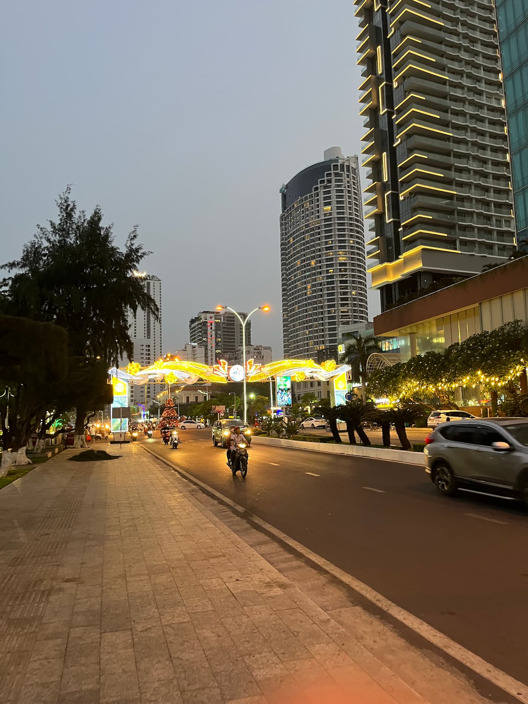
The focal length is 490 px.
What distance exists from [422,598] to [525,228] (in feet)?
157

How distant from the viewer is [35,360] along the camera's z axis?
41.0 feet

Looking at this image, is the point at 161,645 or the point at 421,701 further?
the point at 161,645

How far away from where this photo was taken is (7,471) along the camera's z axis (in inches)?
748

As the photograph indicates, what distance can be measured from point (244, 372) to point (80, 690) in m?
36.2

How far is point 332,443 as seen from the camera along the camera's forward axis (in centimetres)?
2634

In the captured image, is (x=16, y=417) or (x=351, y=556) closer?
(x=351, y=556)

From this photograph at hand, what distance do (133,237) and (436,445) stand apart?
26.0 m

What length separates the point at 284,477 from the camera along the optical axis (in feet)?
51.4

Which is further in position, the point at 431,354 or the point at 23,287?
the point at 431,354

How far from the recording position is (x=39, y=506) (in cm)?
1109

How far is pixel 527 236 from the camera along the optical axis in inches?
1750

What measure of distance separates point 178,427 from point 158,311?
49335 mm

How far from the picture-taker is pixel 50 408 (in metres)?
25.9

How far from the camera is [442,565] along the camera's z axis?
6.15 metres

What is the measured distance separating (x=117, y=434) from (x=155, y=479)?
1169 inches

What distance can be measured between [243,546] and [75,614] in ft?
9.62

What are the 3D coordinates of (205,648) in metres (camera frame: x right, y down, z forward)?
(-0.47, 2.40, 3.98)

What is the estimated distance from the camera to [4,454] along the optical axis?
19062mm

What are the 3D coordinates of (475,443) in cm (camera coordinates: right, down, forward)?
(422, 182, 980)

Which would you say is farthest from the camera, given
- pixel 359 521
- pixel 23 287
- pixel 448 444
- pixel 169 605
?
pixel 23 287

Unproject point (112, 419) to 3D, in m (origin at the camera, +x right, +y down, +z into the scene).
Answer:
(-13.36, 5.97, 43.22)

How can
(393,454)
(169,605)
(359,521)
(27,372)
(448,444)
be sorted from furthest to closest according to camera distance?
(393,454), (27,372), (448,444), (359,521), (169,605)
